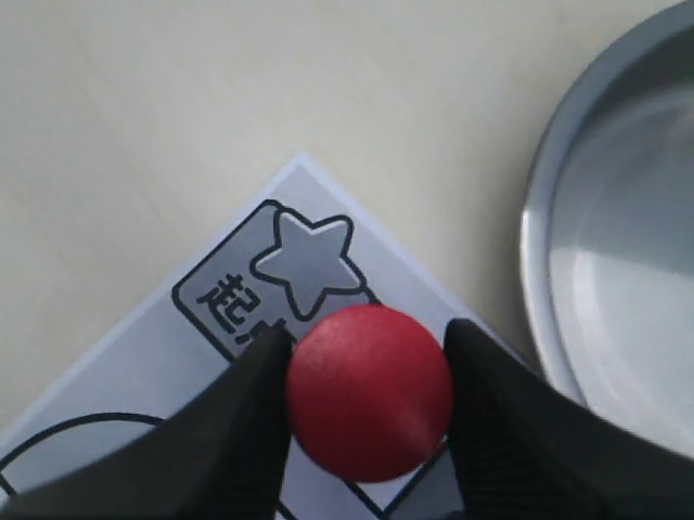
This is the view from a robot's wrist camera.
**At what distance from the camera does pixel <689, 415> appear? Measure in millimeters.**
About 171 mm.

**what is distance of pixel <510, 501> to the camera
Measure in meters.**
The camera is 0.075 m from pixel <510, 501>.

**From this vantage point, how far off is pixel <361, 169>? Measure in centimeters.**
It's 18.7 cm away.

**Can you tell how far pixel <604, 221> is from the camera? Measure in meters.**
0.182 m or so.

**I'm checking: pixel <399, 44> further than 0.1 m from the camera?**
yep

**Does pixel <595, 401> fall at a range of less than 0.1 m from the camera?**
nope

